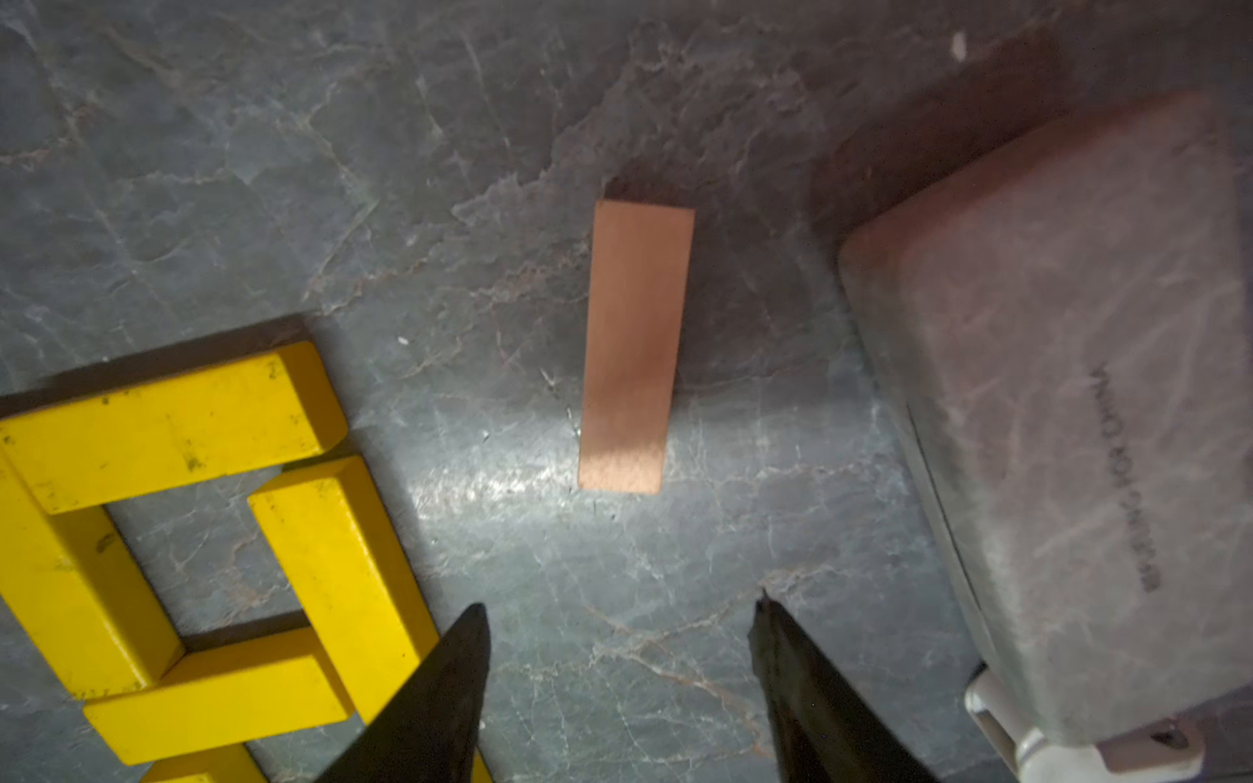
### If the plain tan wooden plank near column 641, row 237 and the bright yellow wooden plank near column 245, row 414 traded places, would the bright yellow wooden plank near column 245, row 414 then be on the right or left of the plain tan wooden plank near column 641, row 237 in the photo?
Right.

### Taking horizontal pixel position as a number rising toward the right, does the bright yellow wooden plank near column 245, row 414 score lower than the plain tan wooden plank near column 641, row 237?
Yes.

